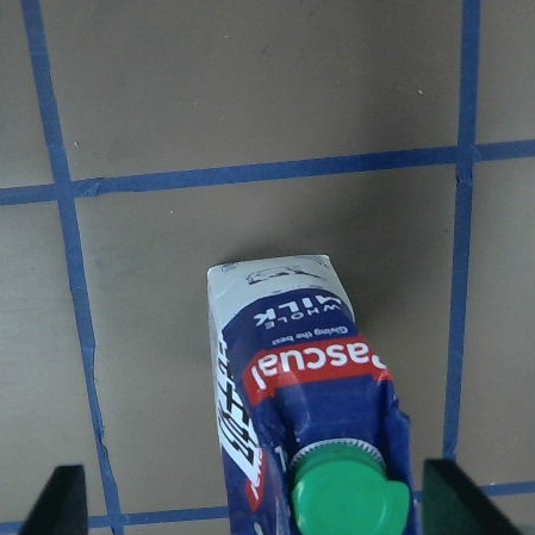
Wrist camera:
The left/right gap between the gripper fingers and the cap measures 1 inch to the right.
